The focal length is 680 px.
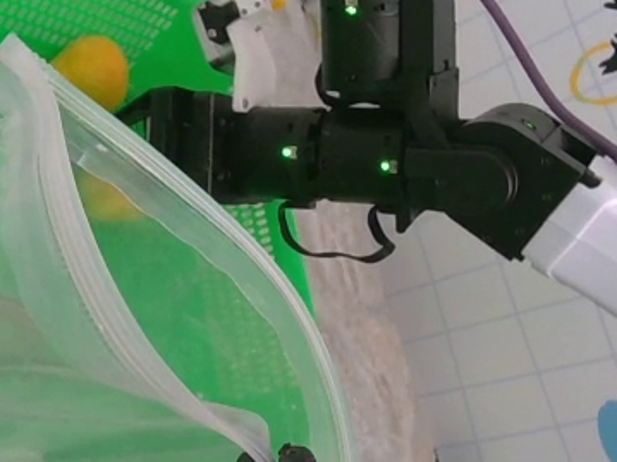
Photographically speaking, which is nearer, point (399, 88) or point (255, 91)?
point (399, 88)

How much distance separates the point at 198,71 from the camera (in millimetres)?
556

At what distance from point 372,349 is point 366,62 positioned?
17.37 inches

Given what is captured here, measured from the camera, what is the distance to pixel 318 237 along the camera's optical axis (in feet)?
2.39

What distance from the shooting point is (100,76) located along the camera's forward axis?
0.47m

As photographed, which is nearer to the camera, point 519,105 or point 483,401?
point 519,105

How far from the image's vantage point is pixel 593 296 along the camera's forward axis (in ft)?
1.12

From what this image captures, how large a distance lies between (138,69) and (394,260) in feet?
1.48

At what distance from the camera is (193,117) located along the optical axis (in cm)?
38.7

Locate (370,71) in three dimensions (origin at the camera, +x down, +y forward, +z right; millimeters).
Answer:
(-83, 357, 32)

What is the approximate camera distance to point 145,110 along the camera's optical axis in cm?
39.6

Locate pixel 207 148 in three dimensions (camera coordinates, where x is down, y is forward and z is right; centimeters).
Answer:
(-4.7, 38.2, -5.8)

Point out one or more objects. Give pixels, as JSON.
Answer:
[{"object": "pale zipper", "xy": [83, 237]}]

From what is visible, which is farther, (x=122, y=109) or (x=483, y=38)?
(x=483, y=38)

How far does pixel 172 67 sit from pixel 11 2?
0.471ft

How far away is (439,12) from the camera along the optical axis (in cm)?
35.6

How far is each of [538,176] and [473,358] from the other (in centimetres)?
52.8

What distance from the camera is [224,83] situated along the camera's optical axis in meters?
0.55
